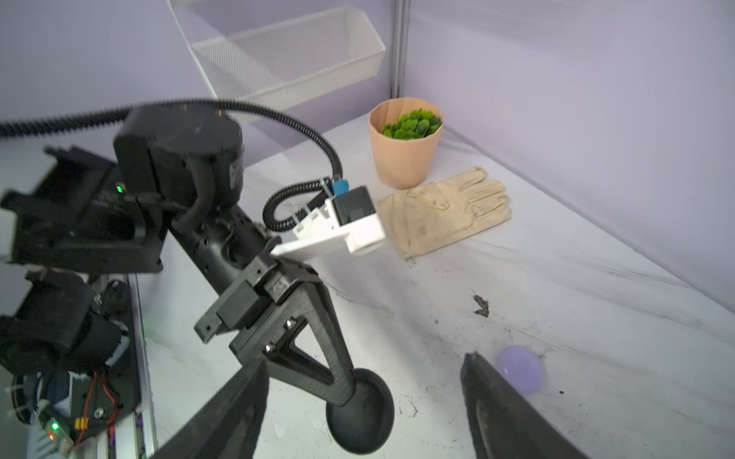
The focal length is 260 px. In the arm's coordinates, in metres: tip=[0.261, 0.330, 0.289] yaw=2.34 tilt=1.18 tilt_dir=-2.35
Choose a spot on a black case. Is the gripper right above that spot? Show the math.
Black case: pixel (360, 413)
Going straight down, the gripper lands at: (368, 410)
Gap right in the picture: about -0.006 m
Gap up in the picture: about -0.001 m
Picture right, in the arm's axes = (cos(yaw), sin(yaw)) = (cos(2.34), sin(2.34)) = (-0.696, 0.718)
Picture up, in the arm's axes = (-sin(yaw), cos(yaw)) = (-0.718, -0.696)
Move = gap right * picture right + gap up * picture up = -0.006 * (-0.696, 0.718) + (-0.001) * (-0.718, -0.696) = (0.005, -0.004) m
Goal = tip + move = (0.261, 0.330) + (0.005, -0.004) = (0.266, 0.326) m
Length of the move = sqrt(0.005^2 + (-0.004)^2) = 0.006 m
Lined up (within 0.02 m)? 0.006 < 0.02, so yes
